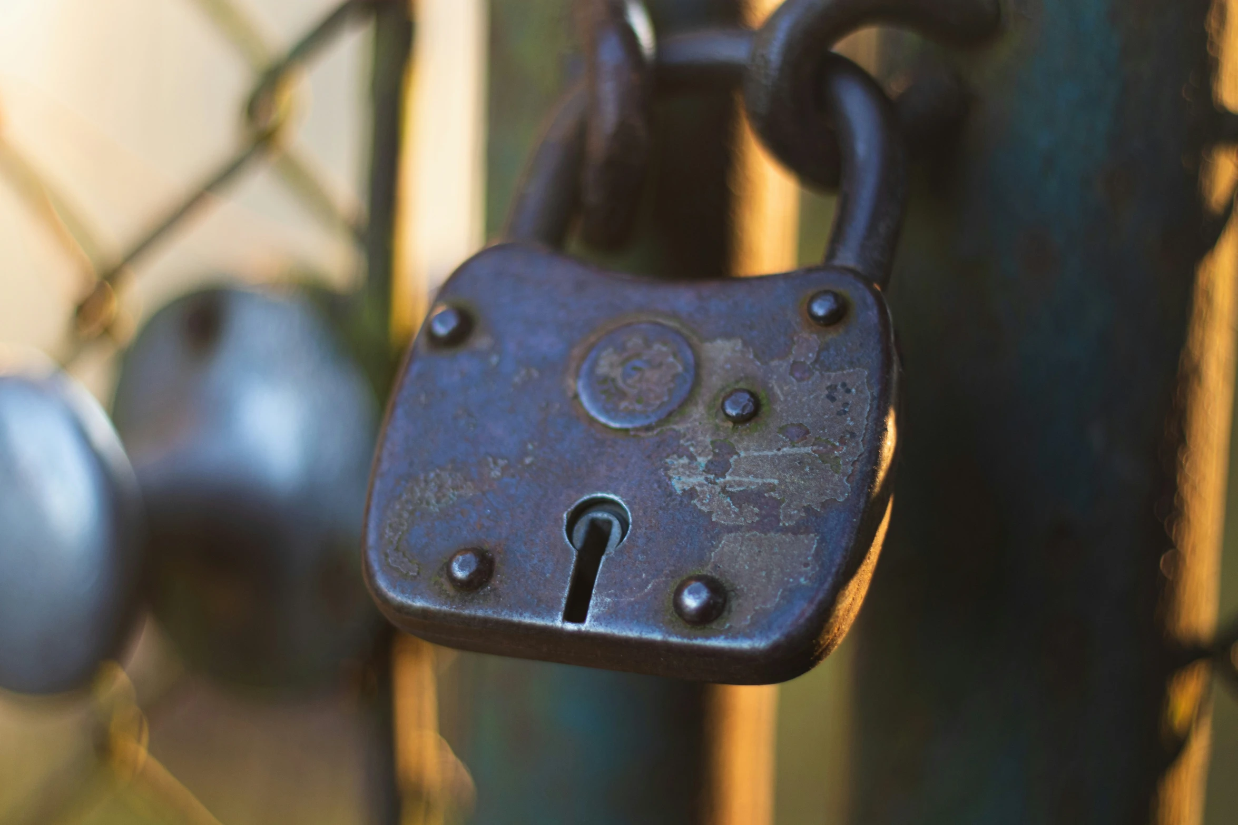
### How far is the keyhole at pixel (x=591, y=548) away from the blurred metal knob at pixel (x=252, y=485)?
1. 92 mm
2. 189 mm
1

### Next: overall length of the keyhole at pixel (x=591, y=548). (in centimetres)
1.4 cm

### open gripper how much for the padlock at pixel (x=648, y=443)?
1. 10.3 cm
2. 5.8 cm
2

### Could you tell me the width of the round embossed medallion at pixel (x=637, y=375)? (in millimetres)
14 mm

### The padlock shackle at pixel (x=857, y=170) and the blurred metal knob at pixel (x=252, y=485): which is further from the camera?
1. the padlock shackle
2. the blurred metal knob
2

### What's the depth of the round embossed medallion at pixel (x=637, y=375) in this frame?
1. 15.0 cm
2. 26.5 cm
1

